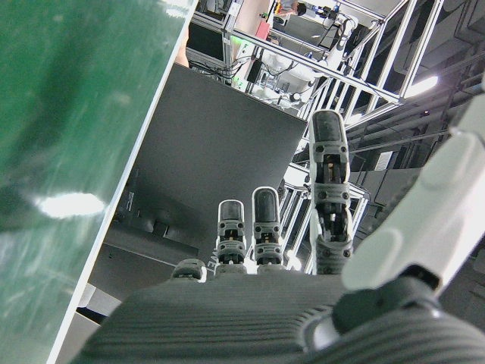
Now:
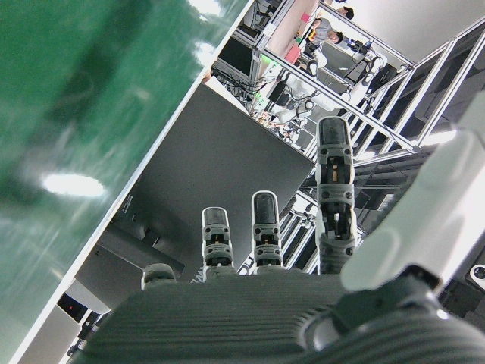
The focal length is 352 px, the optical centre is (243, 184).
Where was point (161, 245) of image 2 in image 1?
[171, 234]
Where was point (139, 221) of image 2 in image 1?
[145, 216]
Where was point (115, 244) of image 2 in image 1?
[127, 242]
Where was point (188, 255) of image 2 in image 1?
[200, 239]
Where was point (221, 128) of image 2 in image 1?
[208, 106]
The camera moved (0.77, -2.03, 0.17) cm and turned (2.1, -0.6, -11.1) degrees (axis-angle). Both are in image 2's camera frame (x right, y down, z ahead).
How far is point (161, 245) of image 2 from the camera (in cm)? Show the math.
Same point in image 1: (171, 234)
Lens distortion: small
Without the rotation = (171, 234) rotated by (-2.1, 0.6, 11.1) degrees = (165, 233)
Shift in y = 233 - 245 = -12 px
Pixels from centre = 233 - 184 = 49 px
Depth = (focal length * move down - pixels from centre * move ahead) / shift = (352 * (-2.03) - 49 * 0.17) / (-12) = (-714.56 - 8.33) / (-12) = -722.89 / (-12) = 60.2 cm
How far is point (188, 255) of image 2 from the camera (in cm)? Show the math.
Same point in image 1: (200, 239)
Lens distortion: small
Without the rotation = (200, 239) rotated by (-2.1, 0.6, 11.1) degrees = (192, 243)
Shift in y = 243 - 255 = -12 px
Pixels from centre = 243 - 184 = 59 px
Depth = (focal length * move down - pixels from centre * move ahead) / shift = (352 * (-2.03) - 59 * 0.17) / (-12) = (-714.56 - 10.03) / (-12) = -724.59 / (-12) = 60.4 cm
